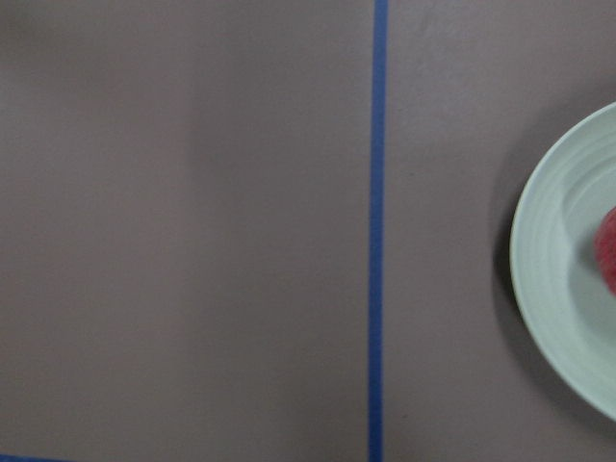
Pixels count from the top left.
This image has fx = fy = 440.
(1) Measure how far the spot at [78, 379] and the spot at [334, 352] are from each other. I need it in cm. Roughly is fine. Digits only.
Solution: 20
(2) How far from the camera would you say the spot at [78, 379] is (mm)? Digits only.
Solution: 345
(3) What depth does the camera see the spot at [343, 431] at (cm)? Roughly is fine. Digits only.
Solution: 32
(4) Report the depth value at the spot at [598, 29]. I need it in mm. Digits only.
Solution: 318
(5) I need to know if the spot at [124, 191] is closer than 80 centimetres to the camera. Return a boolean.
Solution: true
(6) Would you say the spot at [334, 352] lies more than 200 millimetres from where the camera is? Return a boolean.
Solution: true
